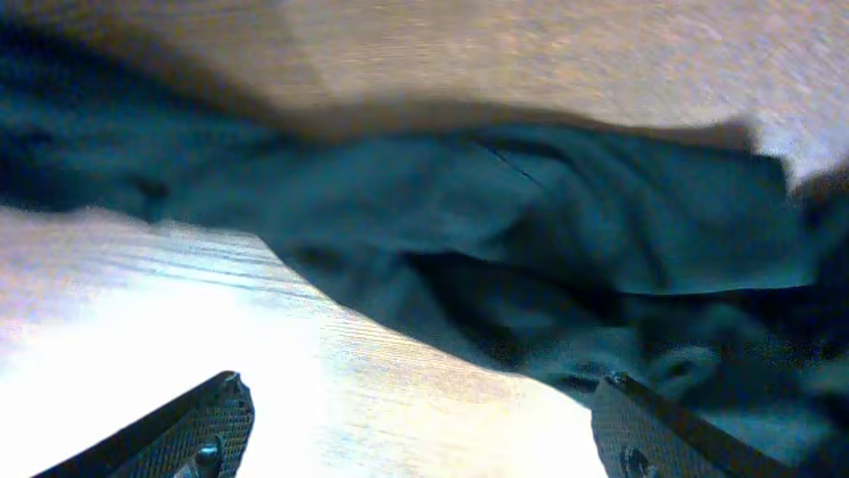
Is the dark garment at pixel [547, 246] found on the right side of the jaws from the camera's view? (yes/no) yes
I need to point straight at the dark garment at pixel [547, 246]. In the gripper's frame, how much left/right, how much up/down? right: 0.063 m; down: 0.024 m
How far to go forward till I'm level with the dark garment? around 0.125 m
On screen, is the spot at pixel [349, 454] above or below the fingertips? below
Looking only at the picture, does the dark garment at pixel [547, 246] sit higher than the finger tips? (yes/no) yes
